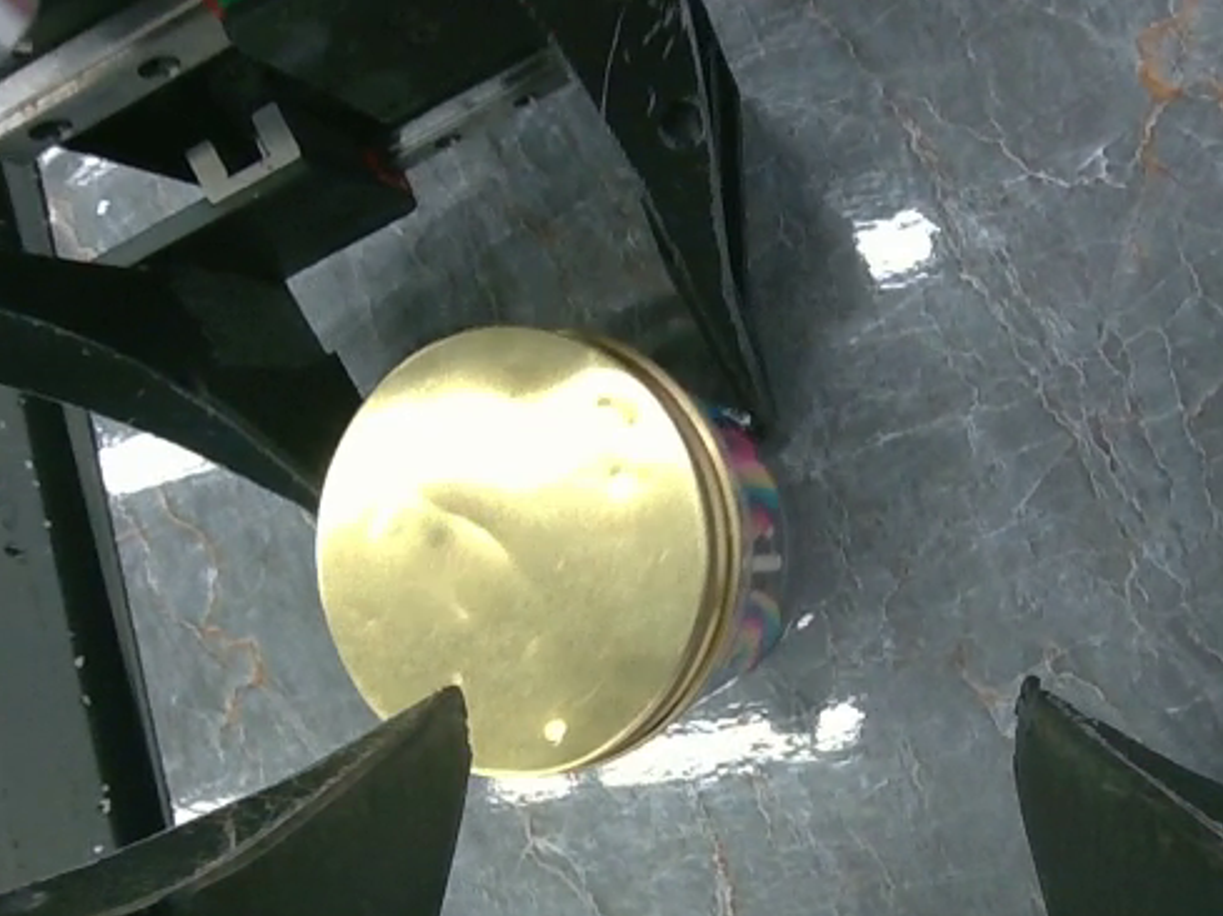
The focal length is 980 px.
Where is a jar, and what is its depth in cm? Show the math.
Location: (546, 576)
Opposite edges: (551, 331), (551, 774)
Size in pixels = 774 - 331 = 443 px
True size ≈ 7.9 cm
Distance from the camera = focal length * true size / size in pixels = 980 * 7.9 / 443 = 17.5 cm
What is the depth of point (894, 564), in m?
0.229
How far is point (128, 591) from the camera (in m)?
0.286
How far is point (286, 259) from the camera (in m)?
0.218
